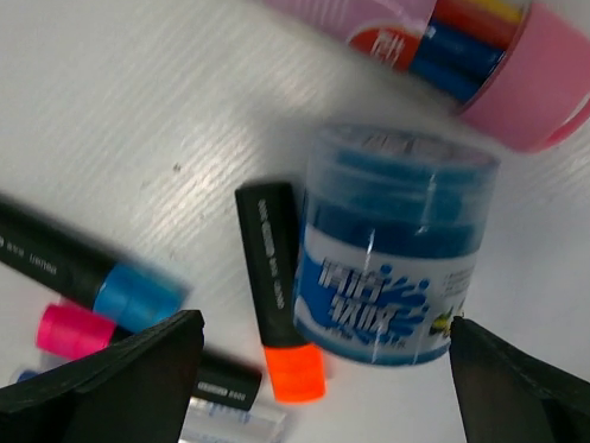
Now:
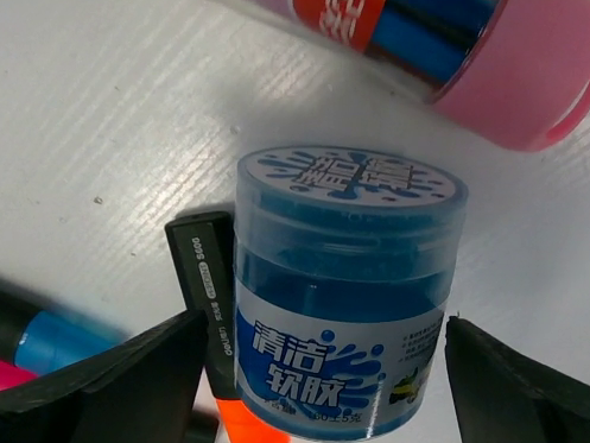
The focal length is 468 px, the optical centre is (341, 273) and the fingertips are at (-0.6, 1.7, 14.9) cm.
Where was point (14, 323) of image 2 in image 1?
[95, 274]
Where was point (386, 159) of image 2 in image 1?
[428, 140]
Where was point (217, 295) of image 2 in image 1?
[276, 252]
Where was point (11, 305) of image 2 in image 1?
[92, 258]
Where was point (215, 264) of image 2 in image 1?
[276, 224]
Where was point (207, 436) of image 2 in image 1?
[252, 385]
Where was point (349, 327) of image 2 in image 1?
[403, 262]
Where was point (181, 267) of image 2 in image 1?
[245, 227]
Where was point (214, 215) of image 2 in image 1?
[277, 184]
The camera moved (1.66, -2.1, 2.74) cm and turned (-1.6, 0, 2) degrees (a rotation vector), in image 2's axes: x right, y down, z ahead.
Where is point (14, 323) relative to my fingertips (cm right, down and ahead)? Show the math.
Match in image 1: (95, 274)
Lens distortion: small
Without the rotation = (95, 274) rotated by (1.6, 0, -2) degrees = (95, 270)
Parallax in x = 95 - 14 = 81 px
Pixels from centre = 95 - 341 = -246 px
Depth = (focal length * move right - pixels from centre * move ahead) / parallax = (468 * 1.66 - (-246) * 2.74) / 81 = (776.88 - (-674.04)) / 81 = 1450.92 / 81 = 17.9 cm
Right of the camera ≈ -12.7 cm
Down from the camera ≈ 1.9 cm
Offset = (right, down, depth) - fingertips = (-12.7, 1.9, 17.9) - (-0.6, 1.7, 14.9) = (-12.1, 0.2, 3.0) cm
Between the fingers? no
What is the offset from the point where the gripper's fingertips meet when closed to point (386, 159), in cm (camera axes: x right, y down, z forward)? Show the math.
Match in image 1: (428, 140)
Lens distortion: small
Without the rotation = (428, 140) rotated by (1.6, 0, -2) degrees = (424, 123)
Parallax in x = 424 - 386 = 38 px
Pixels from centre = 424 - 341 = 83 px
Depth = (focal length * move right - pixels from centre * move ahead) / parallax = (468 * 1.66 - 83 * 2.74) / 38 = (776.88 - 227.42) / 38 = 549.46 / 38 = 14.5 cm
Right of the camera = (x - centre x) * depth / focal length = (386 - 341) * 14.5 / 468 = 1.4 cm
Down from the camera = (y - centre y) * depth / focal length = (159 - 273) * 14.5 / 468 = -3.5 cm
Offset = (right, down, depth) - fingertips = (1.4, -3.5, 14.5) - (-0.6, 1.7, 14.9) = (2.0, -5.2, -0.4) cm
Between the fingers? no
